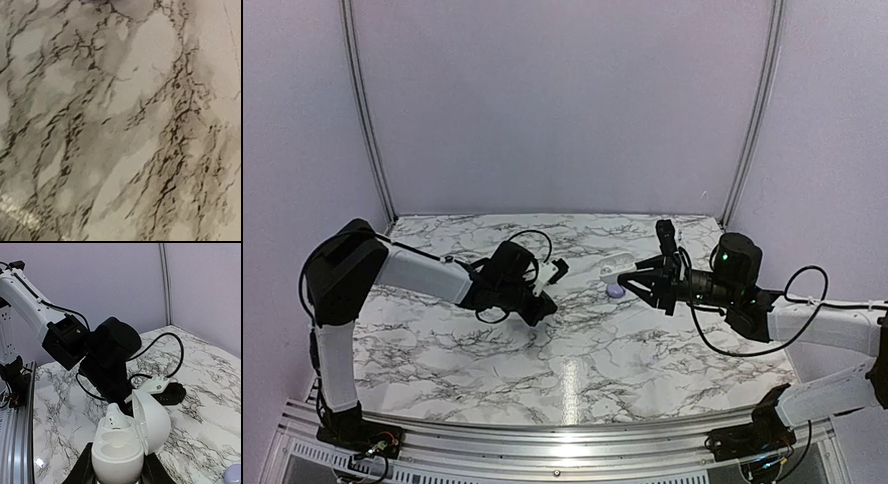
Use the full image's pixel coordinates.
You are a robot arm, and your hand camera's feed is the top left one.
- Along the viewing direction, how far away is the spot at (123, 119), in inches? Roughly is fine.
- 6 inches, roughly.
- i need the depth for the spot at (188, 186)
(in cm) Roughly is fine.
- Roughly 14 centimeters.
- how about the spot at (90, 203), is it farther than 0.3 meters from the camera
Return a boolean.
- False
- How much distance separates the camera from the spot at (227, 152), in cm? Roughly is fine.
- I'd estimate 16 centimeters.
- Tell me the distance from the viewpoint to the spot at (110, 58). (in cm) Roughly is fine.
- Close to 16 centimeters.
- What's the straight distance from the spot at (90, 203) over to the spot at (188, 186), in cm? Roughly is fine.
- It's about 5 centimeters.
